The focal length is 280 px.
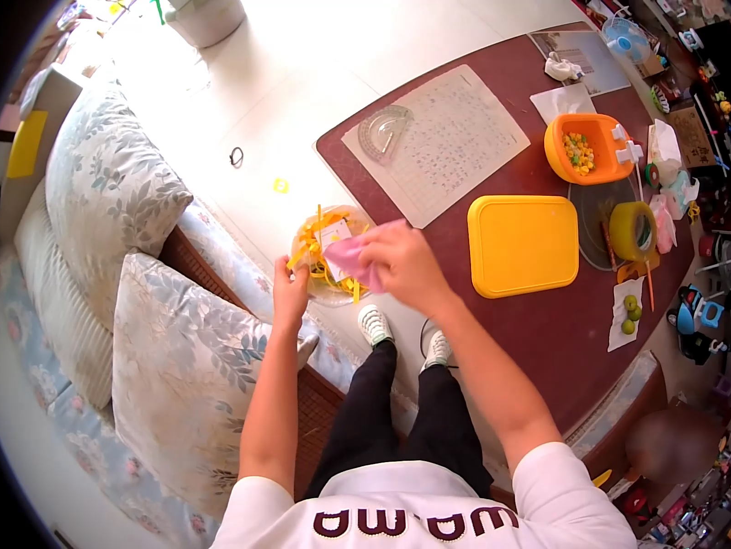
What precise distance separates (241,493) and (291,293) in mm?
290

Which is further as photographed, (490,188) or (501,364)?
(490,188)

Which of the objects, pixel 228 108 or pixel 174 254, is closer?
pixel 174 254

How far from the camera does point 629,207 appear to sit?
0.343 m

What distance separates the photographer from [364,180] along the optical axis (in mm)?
394

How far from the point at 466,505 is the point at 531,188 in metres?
0.461

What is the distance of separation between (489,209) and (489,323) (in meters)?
0.793

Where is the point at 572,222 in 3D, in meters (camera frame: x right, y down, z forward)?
(0.350, -0.092, 0.378)

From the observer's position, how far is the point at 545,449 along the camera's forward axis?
203 millimetres

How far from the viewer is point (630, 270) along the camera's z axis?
0.408m

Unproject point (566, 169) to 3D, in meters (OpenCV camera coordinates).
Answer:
(0.294, -0.160, 0.319)

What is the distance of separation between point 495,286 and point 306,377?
54.4cm

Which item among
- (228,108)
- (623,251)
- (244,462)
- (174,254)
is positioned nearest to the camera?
(244,462)

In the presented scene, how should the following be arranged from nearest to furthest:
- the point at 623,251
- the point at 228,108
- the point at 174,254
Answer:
the point at 623,251 → the point at 174,254 → the point at 228,108

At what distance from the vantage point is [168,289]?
20.16 inches

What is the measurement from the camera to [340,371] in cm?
81.4

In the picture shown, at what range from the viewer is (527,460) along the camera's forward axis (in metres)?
0.212

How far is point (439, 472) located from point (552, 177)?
536 millimetres

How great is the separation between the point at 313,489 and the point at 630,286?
0.765 metres

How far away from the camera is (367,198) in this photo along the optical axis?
0.396 metres

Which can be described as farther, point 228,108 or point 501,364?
point 228,108

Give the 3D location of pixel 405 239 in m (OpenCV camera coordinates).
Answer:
(0.048, -0.043, 0.336)

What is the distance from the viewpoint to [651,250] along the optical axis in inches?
13.87
